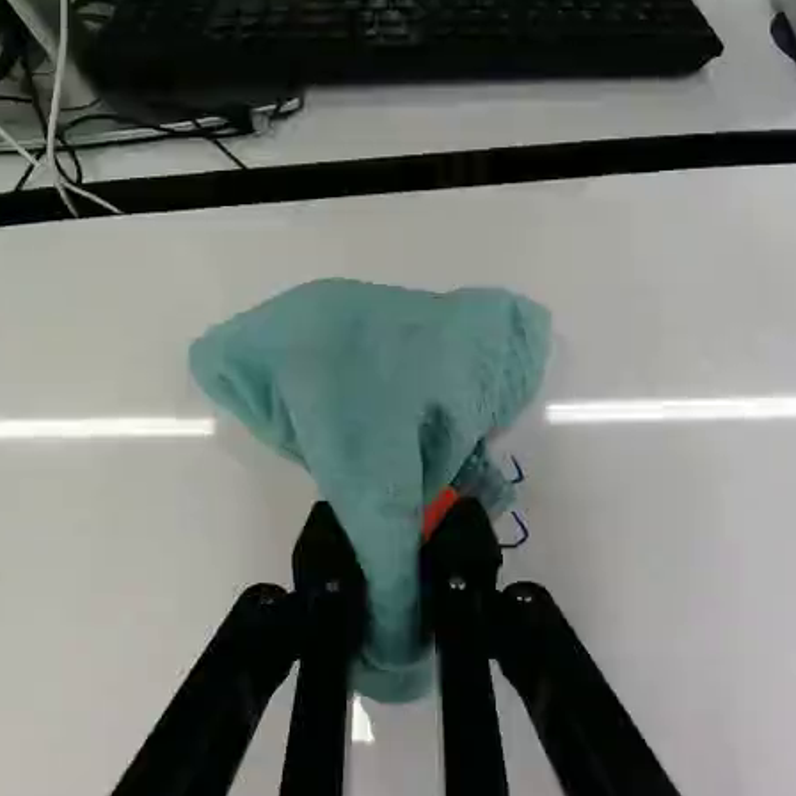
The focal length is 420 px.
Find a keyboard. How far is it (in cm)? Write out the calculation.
Position in the image: (317, 25)
Opposite edges: (97, 34), (703, 16)
Apparent size = sqrt((703 - 97)^2 + (34 - 16)^2) = 606 px
True size ≈ 43.2 cm
Depth = focal length * true size / apparent size = 420 * 43.2 / 606 = 29.9 cm
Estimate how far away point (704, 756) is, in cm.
16.8
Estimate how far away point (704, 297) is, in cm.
24.3
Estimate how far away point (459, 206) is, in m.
0.275
